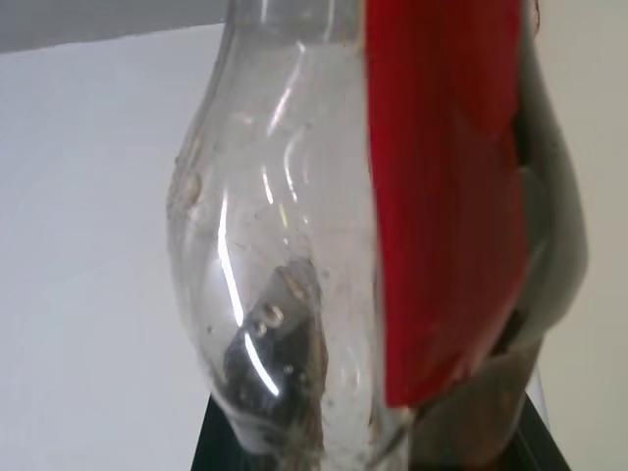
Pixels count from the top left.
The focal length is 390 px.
Between the spot at (x=594, y=416) and the spot at (x=470, y=398), the one more in the foreground is the spot at (x=470, y=398).
From the viewpoint of this photo, the spot at (x=413, y=381) is 10.7 cm away.
The 3D distance between the spot at (x=413, y=381) and the spot at (x=620, y=345) comes to 36.3 cm.
The spot at (x=620, y=345) is at a depth of 35.5 cm.
